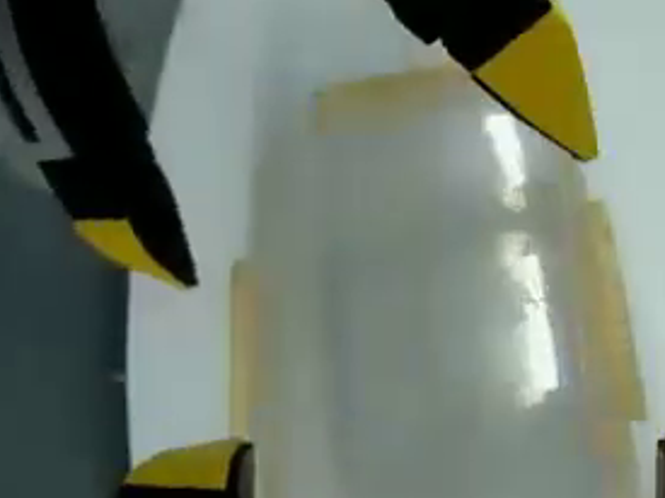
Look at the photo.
**Would you say point [620, 51] lies more than 110 millimeters from where the camera is?**
Yes

**Please compare point [523, 453] and point [443, 177] and say which is nearer to the camera.**
Point [523, 453]

**Looking at this photo, what's the depth of point [160, 346], in millimeters?**
Roughly 269 millimeters

